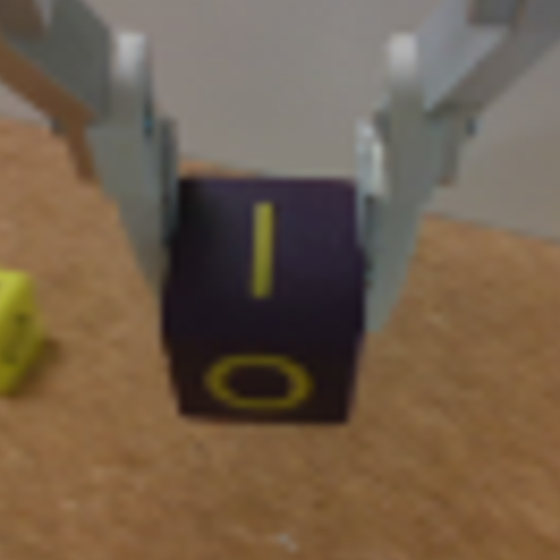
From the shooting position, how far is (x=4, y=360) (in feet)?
1.150

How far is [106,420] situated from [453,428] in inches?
5.26

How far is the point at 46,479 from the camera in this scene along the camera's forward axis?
0.323 metres

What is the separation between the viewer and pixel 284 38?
17.51 inches

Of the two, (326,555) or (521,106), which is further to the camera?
(521,106)

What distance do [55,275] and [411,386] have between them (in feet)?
0.558

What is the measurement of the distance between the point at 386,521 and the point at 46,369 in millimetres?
150

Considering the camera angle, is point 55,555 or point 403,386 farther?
point 403,386

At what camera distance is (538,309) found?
40.0 centimetres

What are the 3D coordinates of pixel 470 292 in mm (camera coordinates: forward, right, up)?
(408, 88, -6)

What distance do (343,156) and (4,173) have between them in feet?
0.591

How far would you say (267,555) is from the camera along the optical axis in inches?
11.81

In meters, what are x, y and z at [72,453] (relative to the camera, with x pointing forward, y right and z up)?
(0.332, -0.076, -0.064)

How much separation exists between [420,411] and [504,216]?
5.42 inches

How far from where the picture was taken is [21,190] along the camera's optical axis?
1.526 ft

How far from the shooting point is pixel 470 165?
43.7 cm

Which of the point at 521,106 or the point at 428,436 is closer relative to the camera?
the point at 428,436

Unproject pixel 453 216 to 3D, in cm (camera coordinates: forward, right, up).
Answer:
(45.4, 8.9, 3.3)

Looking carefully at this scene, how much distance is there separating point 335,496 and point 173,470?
0.193ft

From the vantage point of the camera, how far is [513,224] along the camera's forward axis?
17.51 inches

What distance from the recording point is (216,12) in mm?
449
